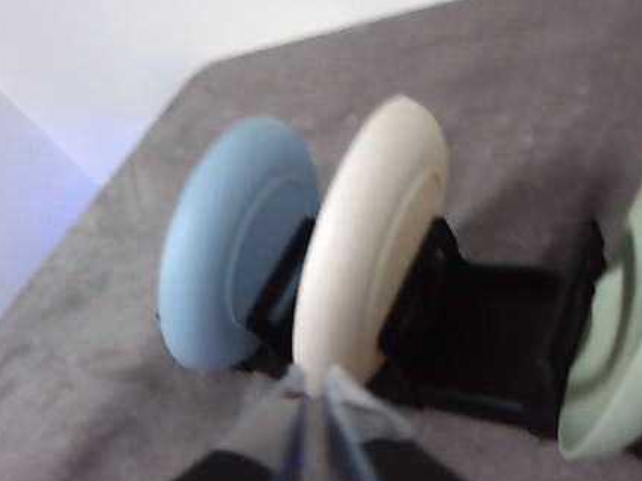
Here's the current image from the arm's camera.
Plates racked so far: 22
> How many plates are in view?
Three plates
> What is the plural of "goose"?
Geese
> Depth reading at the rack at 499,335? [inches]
I'd estimate 18.0 in.
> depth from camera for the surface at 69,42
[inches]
47.1 in from the camera.
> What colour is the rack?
The rack is black.
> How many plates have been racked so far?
22 plates
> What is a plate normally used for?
A plate is normally used for serving food.
